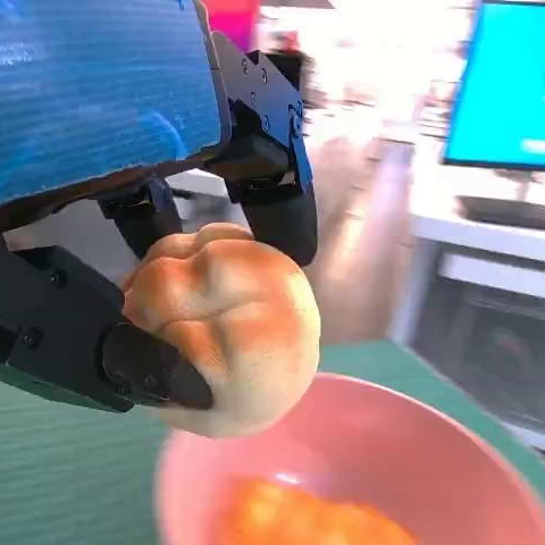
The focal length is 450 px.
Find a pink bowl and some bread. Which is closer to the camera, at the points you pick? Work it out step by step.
Pink bowl: at (358, 442), depth ≈ 31.5 cm
Bread: at (251, 335), depth ≈ 13.2 cm
Comparison: 13.2 < 31.5
Closer: bread
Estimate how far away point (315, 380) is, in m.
0.318
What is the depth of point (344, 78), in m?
4.272
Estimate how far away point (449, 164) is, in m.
1.034
